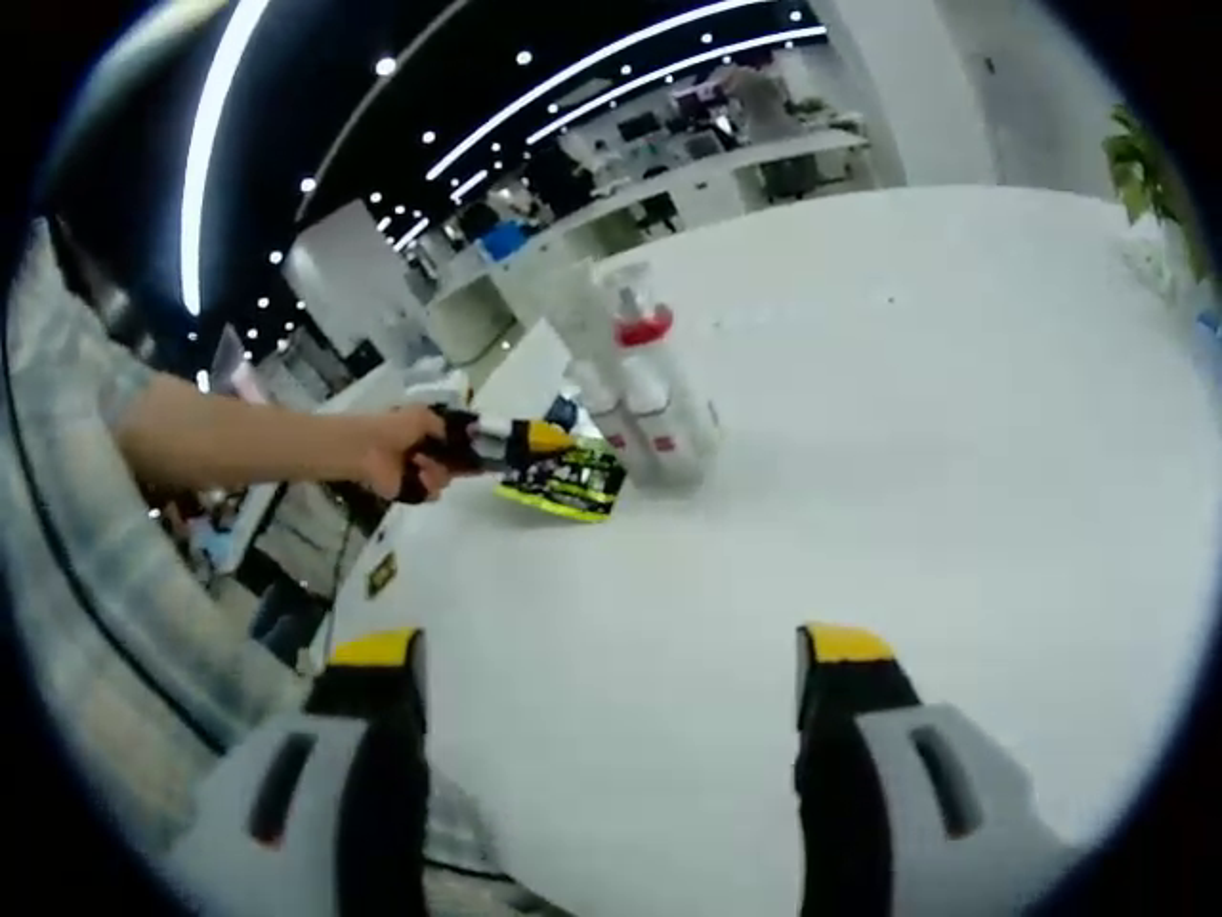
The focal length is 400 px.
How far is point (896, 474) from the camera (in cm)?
22.8
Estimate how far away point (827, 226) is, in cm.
57.3
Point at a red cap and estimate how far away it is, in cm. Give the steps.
Pixel: (638, 333)
Endpoints: (617, 339), (672, 318)
Size in the image = sqrt((672 - 617)^2 + (339 - 318)^2) = 59 px
Real size ≈ 4.2 cm
Distance from the camera = focal length * real size / size in the image = 400 * 4.2 / 59 = 28.5 cm
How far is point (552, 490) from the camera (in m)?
0.37
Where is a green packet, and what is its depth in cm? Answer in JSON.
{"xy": [575, 486], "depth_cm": 36.6}
